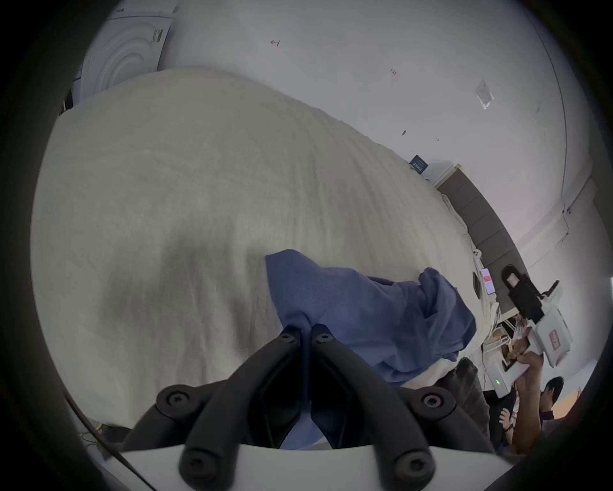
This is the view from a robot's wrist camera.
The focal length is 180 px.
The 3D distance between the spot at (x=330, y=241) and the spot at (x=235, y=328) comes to 15.3 centimeters.
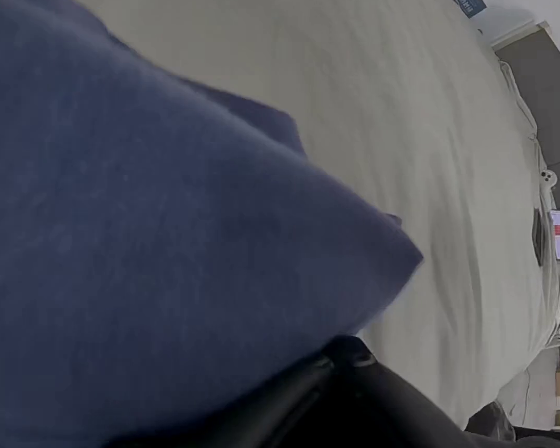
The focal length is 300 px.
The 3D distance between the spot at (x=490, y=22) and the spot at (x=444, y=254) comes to 135.5 centimeters.
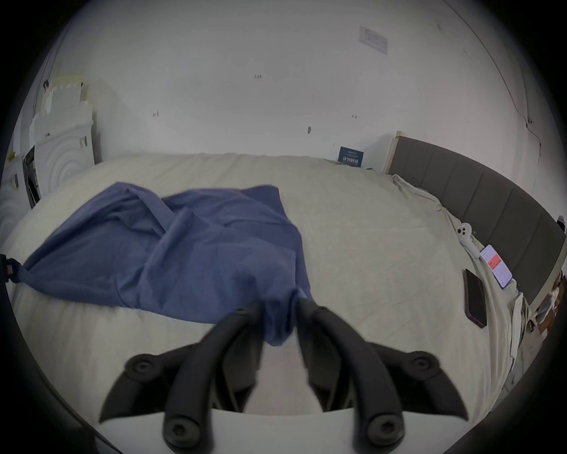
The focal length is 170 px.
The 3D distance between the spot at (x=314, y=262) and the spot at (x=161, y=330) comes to 20.8 centimeters.
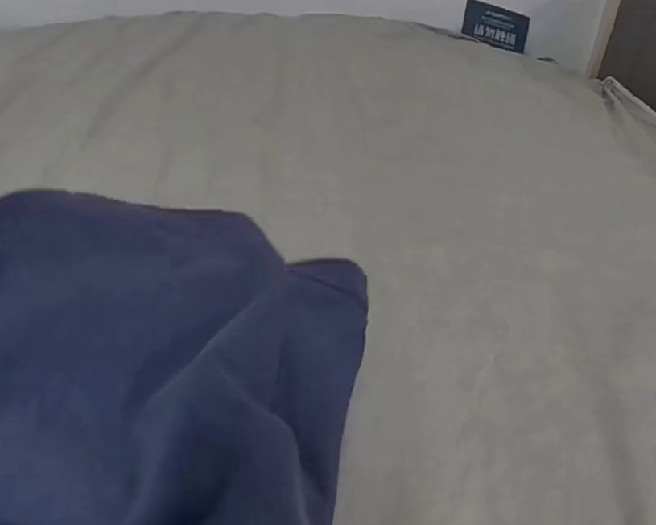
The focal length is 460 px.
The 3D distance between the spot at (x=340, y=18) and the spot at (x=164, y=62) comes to 57.0 centimeters.
